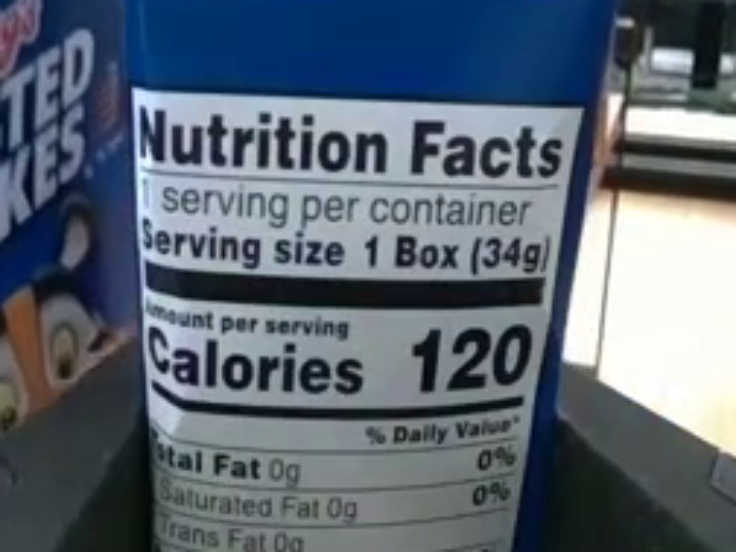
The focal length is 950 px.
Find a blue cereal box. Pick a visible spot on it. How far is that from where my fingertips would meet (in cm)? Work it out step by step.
Where the fingertips would meet: at (336, 377), depth ~ 11.0 cm
Blue cereal box: at (346, 235), depth ~ 7.3 cm
Ahead = object depth - fingertip depth = 7.3 - 11.0 = -3.7 cm
Right of the fingertips ~ -0.3 cm
Down from the fingertips ~ -1.7 cm
Distance = sqrt(ahead**2 + right**2 + down**2) = sqrt((-3.7)**2 + (-0.3)**2 + (-1.7)**2) = 4.1 cm
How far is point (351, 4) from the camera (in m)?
0.07
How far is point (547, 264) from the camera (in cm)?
7.5
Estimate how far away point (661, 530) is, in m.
0.07
